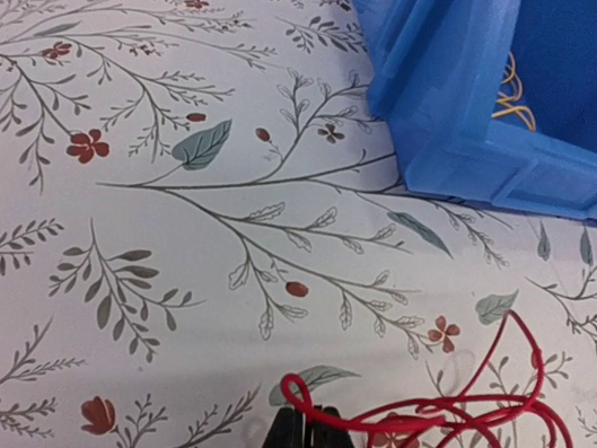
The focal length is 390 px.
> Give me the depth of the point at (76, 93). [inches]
Roughly 6.1 inches from the viewpoint.
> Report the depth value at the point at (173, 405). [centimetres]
Looks like 10.6 centimetres.
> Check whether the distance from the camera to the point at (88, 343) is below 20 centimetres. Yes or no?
yes
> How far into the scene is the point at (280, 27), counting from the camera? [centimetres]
21.4 centimetres.
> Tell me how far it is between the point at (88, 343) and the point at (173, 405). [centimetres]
3.4 centimetres or so.
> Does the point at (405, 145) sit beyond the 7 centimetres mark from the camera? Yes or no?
yes
